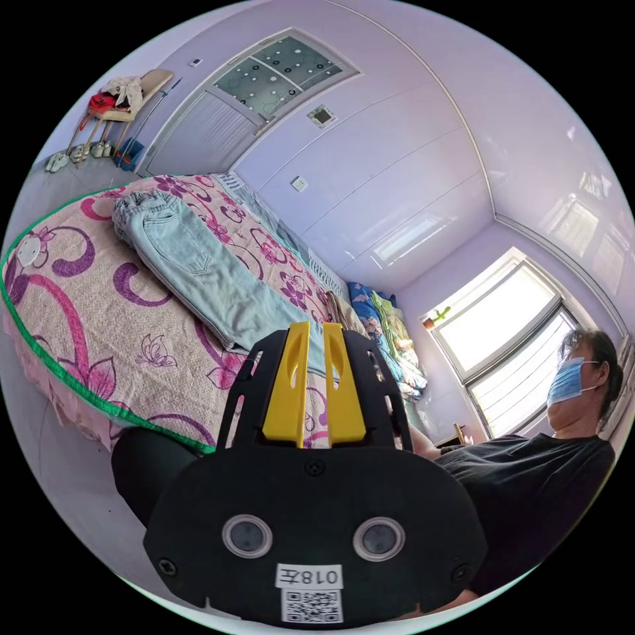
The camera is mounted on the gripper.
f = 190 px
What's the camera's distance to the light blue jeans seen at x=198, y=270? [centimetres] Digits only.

37.4

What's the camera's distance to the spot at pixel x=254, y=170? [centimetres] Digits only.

120.1

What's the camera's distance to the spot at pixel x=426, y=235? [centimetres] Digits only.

177.8

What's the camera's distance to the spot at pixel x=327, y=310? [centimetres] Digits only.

108.4

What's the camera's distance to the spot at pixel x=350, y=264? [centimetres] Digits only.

193.6

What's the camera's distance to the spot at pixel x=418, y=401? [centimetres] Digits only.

146.8

